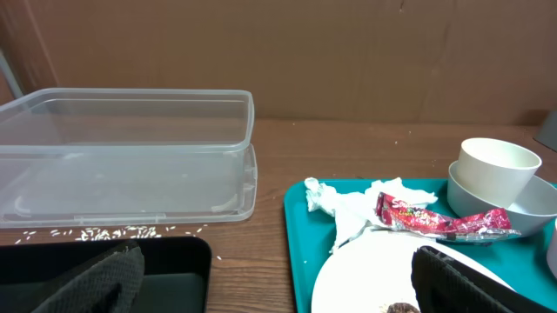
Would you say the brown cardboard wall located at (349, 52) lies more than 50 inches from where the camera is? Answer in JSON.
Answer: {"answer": false}
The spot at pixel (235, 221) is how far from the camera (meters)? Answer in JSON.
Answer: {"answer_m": 0.346}
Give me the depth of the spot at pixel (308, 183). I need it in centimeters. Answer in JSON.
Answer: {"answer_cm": 37.9}
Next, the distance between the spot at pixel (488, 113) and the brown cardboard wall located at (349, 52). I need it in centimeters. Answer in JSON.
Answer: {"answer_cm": 35.8}
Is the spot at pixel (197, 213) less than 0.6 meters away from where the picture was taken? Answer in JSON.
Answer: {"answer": true}
